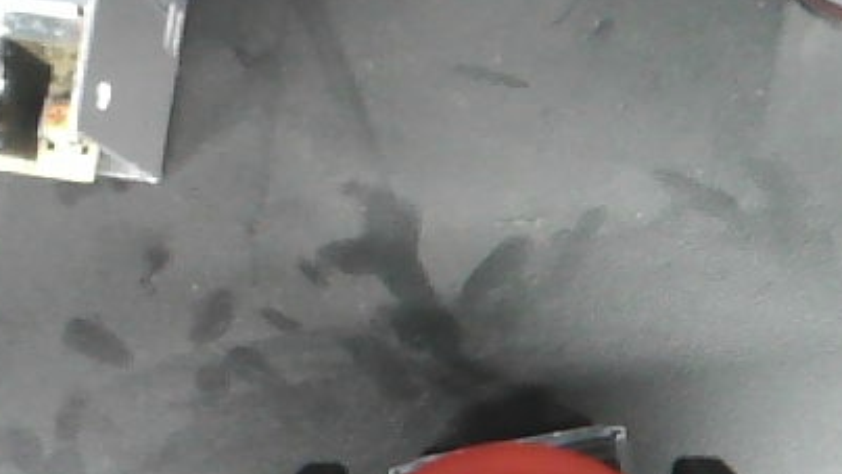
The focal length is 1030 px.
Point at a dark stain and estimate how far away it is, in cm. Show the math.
Location: (88, 337)
Endpoints: (66, 325), (133, 359)
Apparent size = √((133 - 66)² + (359 - 325)²) = 75 px
True size ≈ 1.3 cm
Distance = focal length · true size / apparent size = 1030 · 1.3 / 75 = 17.9 cm
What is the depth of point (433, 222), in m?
0.19
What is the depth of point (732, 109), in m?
0.19
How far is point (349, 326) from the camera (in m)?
0.19
